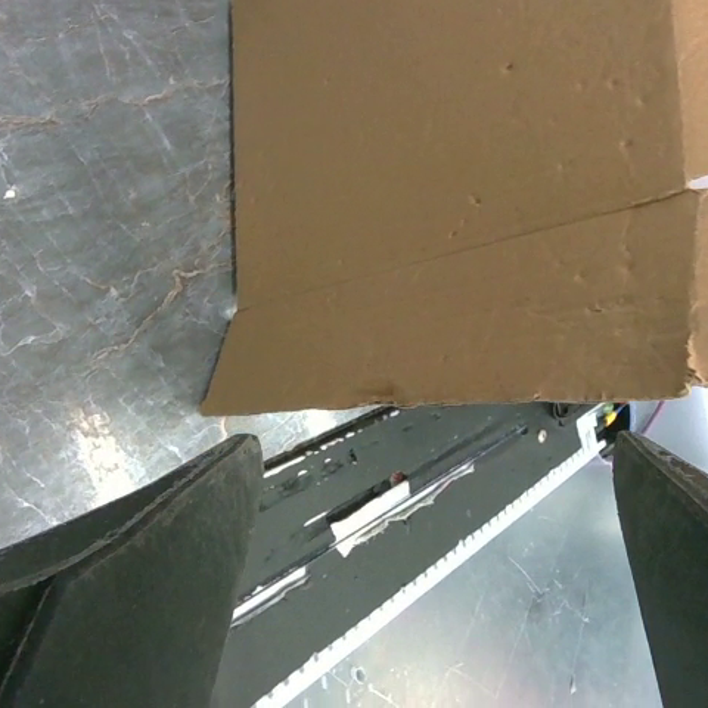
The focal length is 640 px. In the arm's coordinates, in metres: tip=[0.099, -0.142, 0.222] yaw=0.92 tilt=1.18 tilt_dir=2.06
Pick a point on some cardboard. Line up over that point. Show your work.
Cardboard: at (490, 258)
Spot straight below the gripper: (103, 433)
Offset right in the picture ≈ 0.058 m
Offset up in the picture ≈ 0.059 m
Picture right, in the arm's axes = (cos(yaw), sin(yaw)) = (cos(0.92), sin(0.92)) = (0.606, 0.796)
Picture up, in the arm's axes = (-sin(yaw), cos(yaw)) = (-0.796, 0.606)
Move = offset right * picture right + offset up * picture up = 0.058 * (0.606, 0.796) + 0.059 * (-0.796, 0.606) = (-0.012, 0.082) m
New position = tip + move = (0.099, -0.142) + (-0.012, 0.082) = (0.087, -0.060) m
Distance to move = sqrt((-0.012)^2 + 0.082^2) = 0.083 m
Lined up before the move (within 0.02 m)? 0.083 >= 0.02, so no
